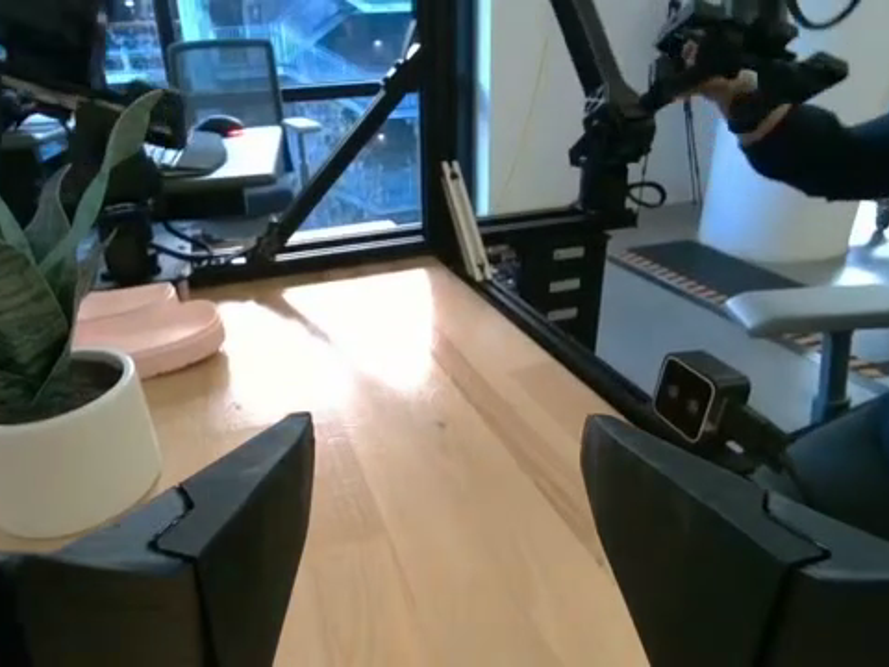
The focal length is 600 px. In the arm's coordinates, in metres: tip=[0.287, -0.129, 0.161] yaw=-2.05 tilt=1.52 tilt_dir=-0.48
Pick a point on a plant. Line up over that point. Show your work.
Plant: pixel (26, 378)
Going straight down, the gripper lands: below the picture
Offset right in the picture: about -0.211 m
Offset up in the picture: about 0.197 m
Picture right, in the arm's axes = (cos(yaw), sin(yaw)) = (cos(-2.05), sin(-2.05)) = (-0.461, -0.887)
Picture up, in the arm's axes = (-sin(yaw), cos(yaw)) = (0.887, -0.461)
Move = offset right * picture right + offset up * picture up = -0.211 * (-0.461, -0.887) + 0.197 * (0.887, -0.461) = (0.272, 0.096) m
Goal = tip + move = (0.287, -0.129) + (0.272, 0.096) = (0.559, -0.033) m
Length of the move = sqrt(0.272^2 + 0.096^2) = 0.288 m
Lined up already (within 0.02 m)? 0.288 >= 0.02, so no
